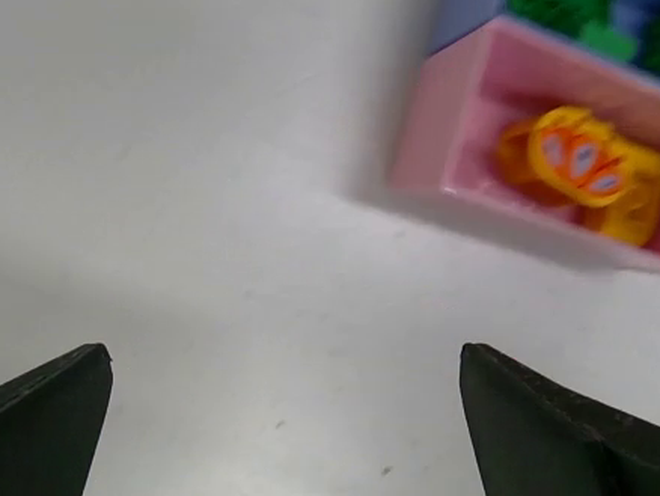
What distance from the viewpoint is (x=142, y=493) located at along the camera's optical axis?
297 millimetres

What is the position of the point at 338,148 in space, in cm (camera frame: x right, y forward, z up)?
(0.4, 31.5, 5.2)

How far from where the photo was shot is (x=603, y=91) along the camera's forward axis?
29.3cm

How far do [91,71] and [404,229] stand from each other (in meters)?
0.177

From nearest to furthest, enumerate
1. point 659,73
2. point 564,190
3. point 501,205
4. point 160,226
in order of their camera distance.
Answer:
point 501,205 < point 160,226 < point 564,190 < point 659,73

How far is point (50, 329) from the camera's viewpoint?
0.281 meters

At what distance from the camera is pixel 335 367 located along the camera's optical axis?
322 millimetres

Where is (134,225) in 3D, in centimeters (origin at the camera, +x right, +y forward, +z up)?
(-9.7, 28.9, 1.1)

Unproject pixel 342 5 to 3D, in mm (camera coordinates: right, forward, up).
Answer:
(6, 311, 124)

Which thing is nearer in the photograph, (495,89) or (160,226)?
(160,226)

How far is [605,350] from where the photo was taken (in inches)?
14.53

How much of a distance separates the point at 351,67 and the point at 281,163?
63mm

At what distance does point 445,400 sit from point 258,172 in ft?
0.552

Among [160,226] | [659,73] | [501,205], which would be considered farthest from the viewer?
[659,73]

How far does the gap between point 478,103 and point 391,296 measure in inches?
4.53

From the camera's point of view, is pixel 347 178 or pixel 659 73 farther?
pixel 659 73

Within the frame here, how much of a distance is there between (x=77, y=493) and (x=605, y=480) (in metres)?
0.108

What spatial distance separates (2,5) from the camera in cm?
26.8

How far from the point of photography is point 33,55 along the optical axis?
27.3 centimetres

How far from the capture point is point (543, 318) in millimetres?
355

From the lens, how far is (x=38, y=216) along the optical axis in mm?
277

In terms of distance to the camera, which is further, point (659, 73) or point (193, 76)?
point (659, 73)

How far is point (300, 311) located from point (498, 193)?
0.422ft
